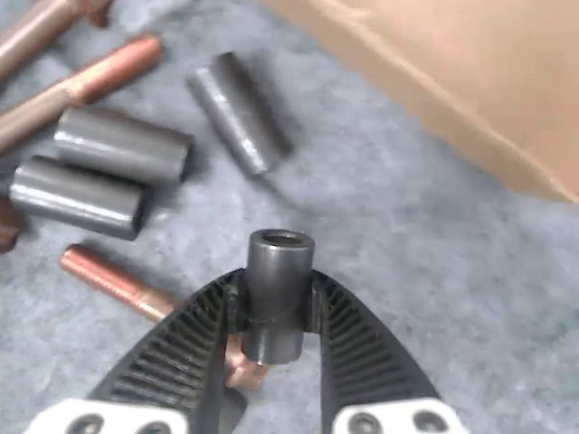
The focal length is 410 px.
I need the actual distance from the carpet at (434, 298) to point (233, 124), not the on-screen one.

About 0.091 m.

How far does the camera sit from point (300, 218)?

About 0.137 m.

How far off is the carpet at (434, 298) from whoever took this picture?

About 0.144 m.

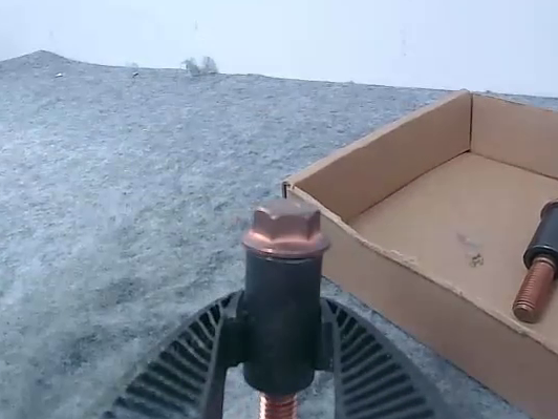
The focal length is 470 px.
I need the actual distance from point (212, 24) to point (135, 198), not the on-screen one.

About 0.267 m.

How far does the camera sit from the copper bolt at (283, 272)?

About 0.099 m.

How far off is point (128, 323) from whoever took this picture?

About 0.213 m.

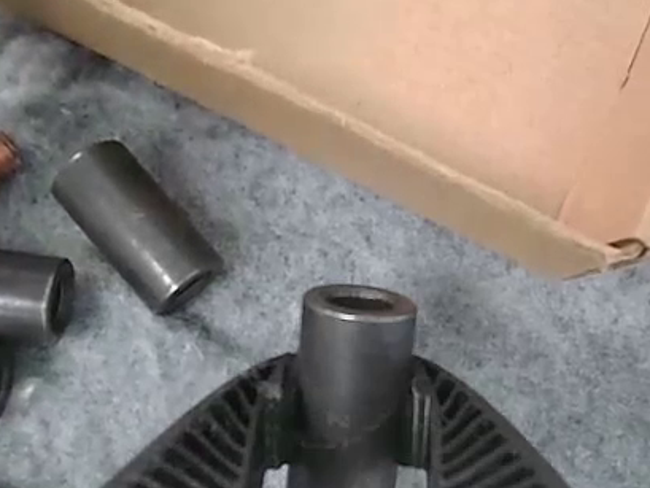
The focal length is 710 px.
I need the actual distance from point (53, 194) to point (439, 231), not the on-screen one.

About 0.083 m.

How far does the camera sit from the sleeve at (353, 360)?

About 0.111 m.

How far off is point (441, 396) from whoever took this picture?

About 0.119 m.

